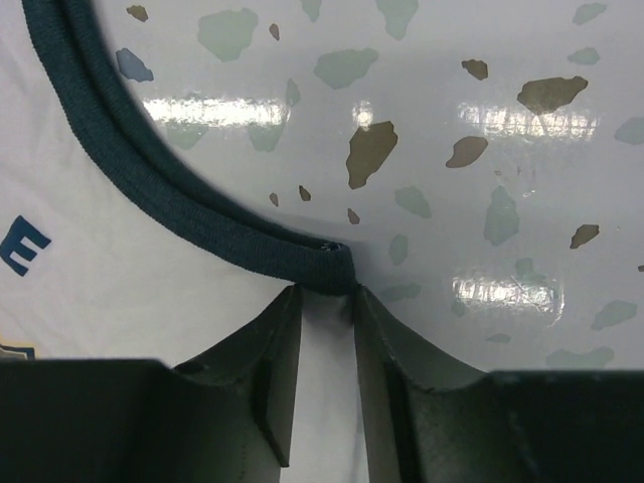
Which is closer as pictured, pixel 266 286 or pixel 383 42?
pixel 383 42

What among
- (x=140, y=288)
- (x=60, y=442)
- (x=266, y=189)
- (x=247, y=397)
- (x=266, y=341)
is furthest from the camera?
(x=140, y=288)

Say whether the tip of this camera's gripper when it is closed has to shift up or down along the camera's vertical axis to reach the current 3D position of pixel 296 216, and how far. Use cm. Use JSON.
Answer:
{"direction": "up", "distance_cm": 2.9}

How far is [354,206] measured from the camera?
142 mm

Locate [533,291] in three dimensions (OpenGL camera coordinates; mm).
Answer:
(72, -15, -140)

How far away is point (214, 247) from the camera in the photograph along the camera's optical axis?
153 mm

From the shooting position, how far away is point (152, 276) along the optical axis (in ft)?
0.543

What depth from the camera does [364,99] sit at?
0.132 m

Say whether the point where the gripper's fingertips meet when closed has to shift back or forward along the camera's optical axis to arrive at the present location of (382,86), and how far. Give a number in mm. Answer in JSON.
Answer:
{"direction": "back", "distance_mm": 20}

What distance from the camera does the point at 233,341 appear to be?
0.297ft

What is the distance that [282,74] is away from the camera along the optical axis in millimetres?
134

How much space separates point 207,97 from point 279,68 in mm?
28

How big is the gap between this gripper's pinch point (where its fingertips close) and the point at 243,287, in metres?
0.035

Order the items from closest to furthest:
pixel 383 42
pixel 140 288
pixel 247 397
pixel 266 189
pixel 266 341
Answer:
pixel 247 397, pixel 266 341, pixel 383 42, pixel 266 189, pixel 140 288

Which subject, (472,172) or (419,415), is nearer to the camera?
(419,415)

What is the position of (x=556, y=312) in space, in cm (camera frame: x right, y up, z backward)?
(8.1, -2.3, -14.0)

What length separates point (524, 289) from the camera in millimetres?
140

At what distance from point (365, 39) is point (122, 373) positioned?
0.125 m

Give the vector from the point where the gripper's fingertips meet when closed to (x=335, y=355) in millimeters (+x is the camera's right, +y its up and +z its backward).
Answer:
(4, -26, -12)

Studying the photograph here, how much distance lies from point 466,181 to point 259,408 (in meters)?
0.102

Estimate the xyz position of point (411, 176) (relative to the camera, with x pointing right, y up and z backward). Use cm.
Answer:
(2.8, 2.4, -13.6)

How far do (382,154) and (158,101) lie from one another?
0.084 meters

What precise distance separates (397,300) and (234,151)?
82 mm

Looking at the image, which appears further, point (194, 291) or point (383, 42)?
point (194, 291)

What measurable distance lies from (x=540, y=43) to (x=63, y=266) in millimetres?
201

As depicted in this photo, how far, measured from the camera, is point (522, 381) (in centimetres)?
3.2

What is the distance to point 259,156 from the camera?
0.143 m
